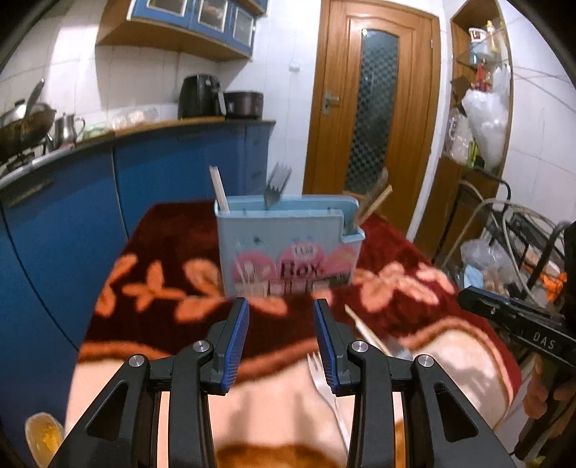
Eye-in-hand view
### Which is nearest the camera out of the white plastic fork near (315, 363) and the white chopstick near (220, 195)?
white plastic fork

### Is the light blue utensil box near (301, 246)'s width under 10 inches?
yes

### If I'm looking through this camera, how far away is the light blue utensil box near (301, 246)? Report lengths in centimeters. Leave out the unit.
25

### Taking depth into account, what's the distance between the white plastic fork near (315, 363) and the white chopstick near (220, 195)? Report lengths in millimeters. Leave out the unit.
217

